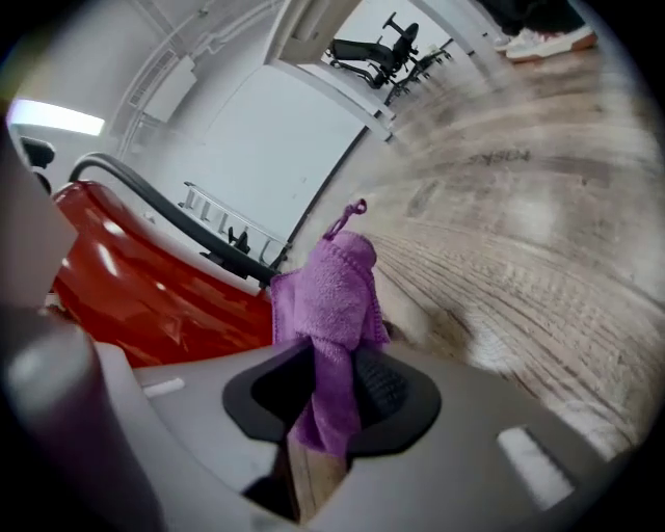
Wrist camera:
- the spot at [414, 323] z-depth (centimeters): 15.8
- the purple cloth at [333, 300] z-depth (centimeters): 9.5
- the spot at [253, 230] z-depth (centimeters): 213.6
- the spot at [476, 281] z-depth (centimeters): 12.0
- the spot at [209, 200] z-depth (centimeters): 176.7
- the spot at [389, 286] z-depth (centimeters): 22.4
